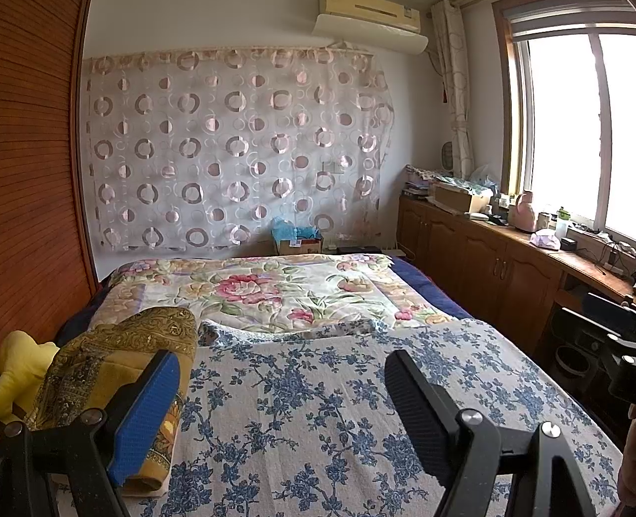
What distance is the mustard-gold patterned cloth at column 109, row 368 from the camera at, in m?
~0.27 m
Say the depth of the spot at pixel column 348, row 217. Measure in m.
~2.27 m
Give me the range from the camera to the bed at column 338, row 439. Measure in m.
~0.28 m
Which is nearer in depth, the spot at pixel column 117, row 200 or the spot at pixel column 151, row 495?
the spot at pixel column 151, row 495
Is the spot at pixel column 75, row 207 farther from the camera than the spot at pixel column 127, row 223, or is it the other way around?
the spot at pixel column 127, row 223
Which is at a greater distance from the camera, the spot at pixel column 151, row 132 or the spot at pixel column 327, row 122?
the spot at pixel column 327, row 122
